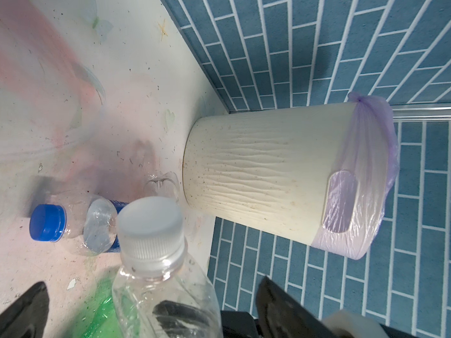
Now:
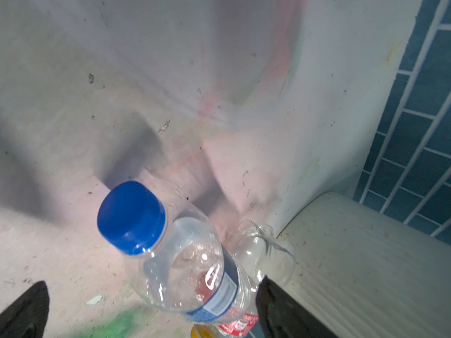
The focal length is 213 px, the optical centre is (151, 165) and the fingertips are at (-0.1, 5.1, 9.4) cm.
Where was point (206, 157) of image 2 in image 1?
[81, 163]
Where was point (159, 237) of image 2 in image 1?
[66, 221]
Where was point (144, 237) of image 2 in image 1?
[56, 226]
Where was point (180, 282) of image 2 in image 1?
[95, 234]
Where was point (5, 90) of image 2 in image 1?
out of view
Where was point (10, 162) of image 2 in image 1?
out of view
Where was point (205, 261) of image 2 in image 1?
[99, 215]
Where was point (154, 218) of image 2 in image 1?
[56, 214]
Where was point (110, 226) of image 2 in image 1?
[36, 232]
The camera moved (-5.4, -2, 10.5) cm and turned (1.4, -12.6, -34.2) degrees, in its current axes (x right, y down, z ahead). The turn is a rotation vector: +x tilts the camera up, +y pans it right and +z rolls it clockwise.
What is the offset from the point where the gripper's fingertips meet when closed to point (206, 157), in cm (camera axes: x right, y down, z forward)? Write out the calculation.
Same point in image 1: (81, 163)
Lens distortion: small
Without the rotation = (81, 163) rotated by (-1.4, 12.6, 34.2) degrees = (139, 144)
Disparity in x = 139 − 206 = -67 px
Pixels from centre = 139 − 151 = -12 px
Depth = (focal length × move right − pixels from centre × move ahead) ÷ disparity = (213 × (-5.4) − (-12) × 10.5) ÷ (-67) = (-1150.2 − (-126)) ÷ (-67) = -1024.2 ÷ (-67) = 15.3 cm
Right of the camera = (x − centre x) × depth ÷ focal length = (206 − 151) × 15.3 ÷ 213 = 4.0 cm
Down from the camera = (y − centre y) × depth ÷ focal length = (157 − 165) × 15.3 ÷ 213 = -0.6 cm
Offset = (right, down, depth) − fingertips = (4.0, -0.6, 15.3) − (-0.1, 5.1, 9.4) = (4.1, -5.7, 5.9) cm
Between the fingers? no
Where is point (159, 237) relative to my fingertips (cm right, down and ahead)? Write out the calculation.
Same point in image 1: (66, 221)
Lens distortion: small, but non-square pixels can throw off triangulation
Depth ≈ 10.1 cm
Right of the camera ≈ 0.4 cm
Down from the camera ≈ 3.1 cm
Offset = (right, down, depth) − fingertips = (0.4, 3.1, 10.1) − (-0.1, 5.1, 9.4) = (0.5, -2.0, 0.7) cm
Between the fingers? maybe
